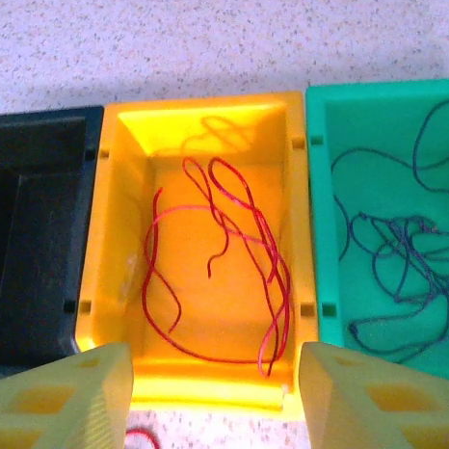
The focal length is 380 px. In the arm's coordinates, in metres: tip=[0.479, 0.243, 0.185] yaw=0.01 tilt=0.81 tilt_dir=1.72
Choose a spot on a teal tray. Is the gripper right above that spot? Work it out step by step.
Teal tray: pixel (378, 116)
Going straight down, the gripper lands at: (252, 357)
Gap right in the image ≈ 0.083 m
Gap up in the image ≈ 0.132 m
Image right, in the arm's axes = (cos(yaw), sin(yaw)) = (cos(0.01), sin(0.01)) = (1.000, 0.010)
Image up, in the arm's axes = (-sin(yaw), cos(yaw)) = (-0.010, 1.000)
Move = gap right * image right + gap up * image up = 0.083 * (1.000, 0.010) + 0.132 * (-0.010, 1.000) = (0.082, 0.133) m
New position = tip + move = (0.479, 0.243) + (0.082, 0.133) = (0.561, 0.376) m
Length of the move = sqrt(0.082^2 + 0.133^2) = 0.156 m
Lined up (within 0.02 m)? 0.156 >= 0.02, so no
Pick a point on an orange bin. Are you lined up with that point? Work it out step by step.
Orange bin: pixel (253, 131)
Going straight down, the gripper lands at: (252, 357)
Gap right in the image ≈ 0.010 m
Gap up in the image ≈ 0.135 m
Image right, in the arm's axes = (cos(yaw), sin(yaw)) = (cos(0.01), sin(0.01)) = (1.000, 0.010)
Image up, in the arm's axes = (-sin(yaw), cos(yaw)) = (-0.010, 1.000)
Move = gap right * image right + gap up * image up = 0.010 * (1.000, 0.010) + 0.135 * (-0.010, 1.000) = (0.009, 0.135) m
New position = tip + move = (0.479, 0.243) + (0.009, 0.135) = (0.488, 0.378) m
Length of the move = sqrt(0.009^2 + 0.135^2) = 0.135 m
Lined up (within 0.02 m)? 0.135 >= 0.02, so no
